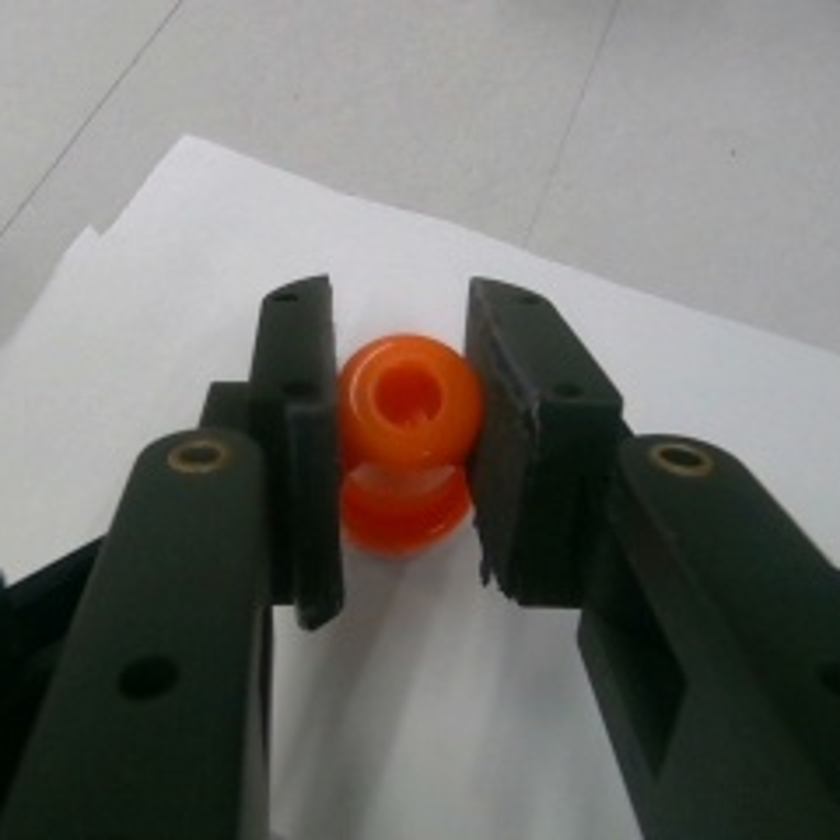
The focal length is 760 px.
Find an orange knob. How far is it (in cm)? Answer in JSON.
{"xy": [404, 386], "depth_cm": 10.1}
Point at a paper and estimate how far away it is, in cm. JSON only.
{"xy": [442, 743], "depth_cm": 10.3}
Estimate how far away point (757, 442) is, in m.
0.124
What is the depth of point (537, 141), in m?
0.153
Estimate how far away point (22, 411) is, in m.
0.125
